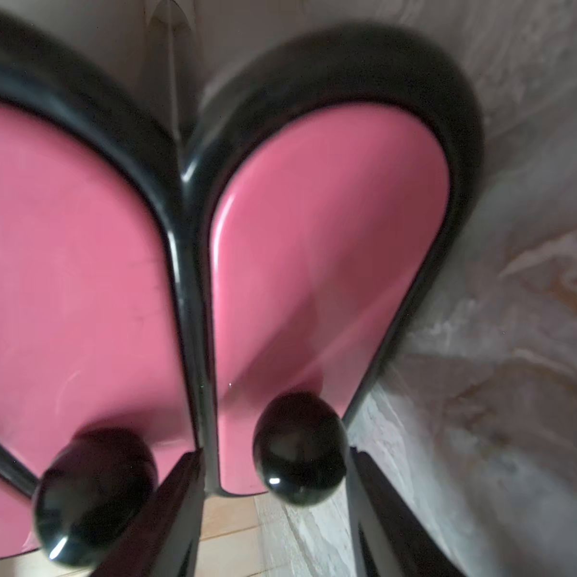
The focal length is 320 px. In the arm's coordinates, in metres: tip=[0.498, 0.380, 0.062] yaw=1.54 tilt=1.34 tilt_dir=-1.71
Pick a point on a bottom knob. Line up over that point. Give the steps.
Bottom knob: pixel (298, 448)
Spot straight below the gripper: (279, 468)
Offset right in the image ≈ 0.004 m
Offset up in the image ≈ 0.010 m
Image right, in the arm's axes = (cos(yaw), sin(yaw)) = (cos(1.54), sin(1.54)) = (0.031, 1.000)
Image up, in the arm's axes = (-sin(yaw), cos(yaw)) = (-1.000, 0.031)
Move = offset right × image right + offset up × image up = 0.004 × (0.031, 1.000) + 0.010 × (-1.000, 0.031) = (-0.010, 0.004) m
Target = tip + move = (0.498, 0.380) + (-0.010, 0.004) = (0.488, 0.384) m
Length of the move = √((-0.010)² + 0.004²) = 0.011 m
Already lined up (within 0.02 m)? 0.011 < 0.02, so yes
